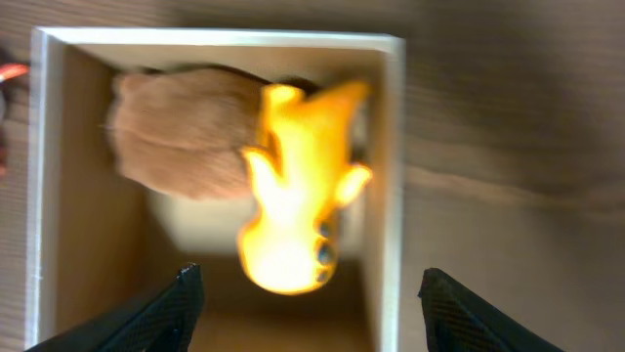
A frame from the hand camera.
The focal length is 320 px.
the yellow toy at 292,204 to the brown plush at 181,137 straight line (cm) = 7.8
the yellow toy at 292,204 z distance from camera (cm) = 19.7
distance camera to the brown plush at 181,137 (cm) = 18.9
